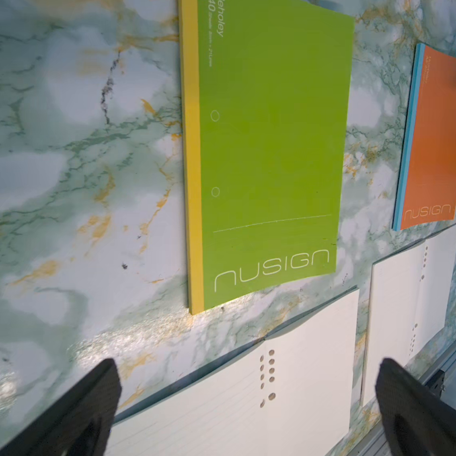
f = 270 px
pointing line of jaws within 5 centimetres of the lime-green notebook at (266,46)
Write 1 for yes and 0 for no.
0
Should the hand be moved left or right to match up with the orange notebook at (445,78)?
right
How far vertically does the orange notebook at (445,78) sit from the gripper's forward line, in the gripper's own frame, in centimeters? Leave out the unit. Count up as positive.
8.5
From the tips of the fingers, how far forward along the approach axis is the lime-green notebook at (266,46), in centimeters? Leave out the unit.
16.2
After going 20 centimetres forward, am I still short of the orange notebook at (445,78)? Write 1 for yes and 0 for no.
1
